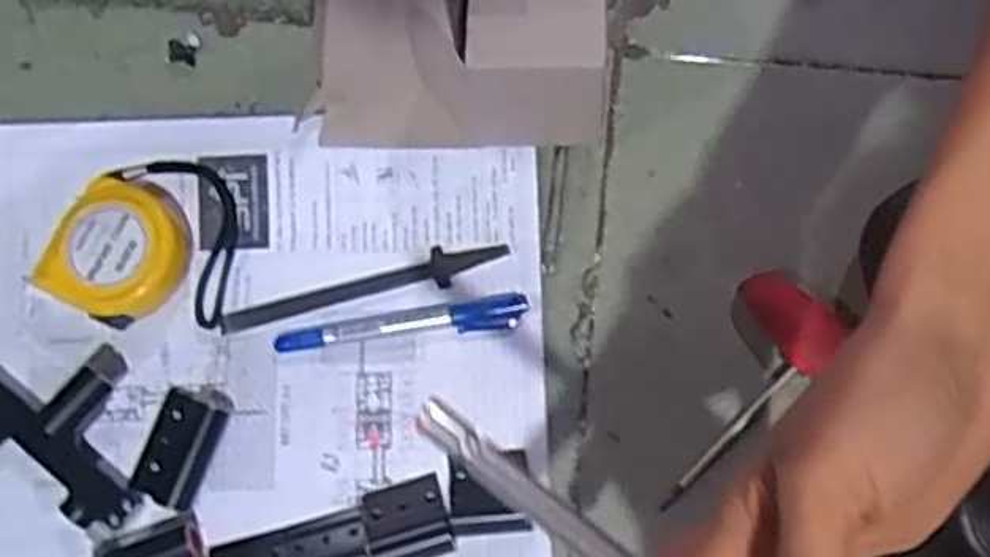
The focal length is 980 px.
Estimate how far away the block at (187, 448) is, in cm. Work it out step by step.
Opposite edges: (205, 387), (156, 503)
True size parallel to the image plane: about 6.4 cm
Apparent size = sqrt((205 - 156)^2 + (503 - 387)^2) = 126 px
Distance from the camera = focal length * true size / apparent size = 980 * 6.4 / 126 = 49.8 cm
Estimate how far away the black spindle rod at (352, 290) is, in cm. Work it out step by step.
Opposite edges: (227, 313), (508, 255)
True size parallel to the image plane: about 15.5 cm
Apparent size = sqrt((508 - 227)^2 + (313 - 255)^2) = 287 px
Distance from the camera = focal length * true size / apparent size = 980 * 15.5 / 287 = 52.9 cm
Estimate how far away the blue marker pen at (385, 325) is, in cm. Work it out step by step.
Opposite edges: (273, 343), (529, 307)
True size parallel to the image plane: about 13.6 cm
Apparent size = sqrt((529 - 273)^2 + (343 - 307)^2) = 259 px
Distance from the camera = focal length * true size / apparent size = 980 * 13.6 / 259 = 51.5 cm
